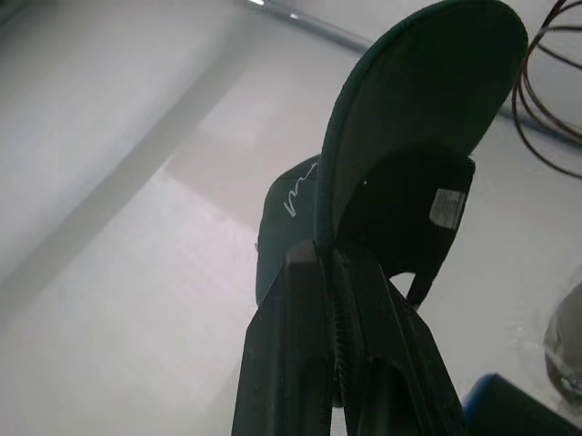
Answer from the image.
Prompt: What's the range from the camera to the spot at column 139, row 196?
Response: 83.3 centimetres or so.

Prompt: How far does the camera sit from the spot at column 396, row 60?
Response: About 9.9 centimetres from the camera.

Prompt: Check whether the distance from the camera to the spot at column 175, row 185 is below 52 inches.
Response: yep

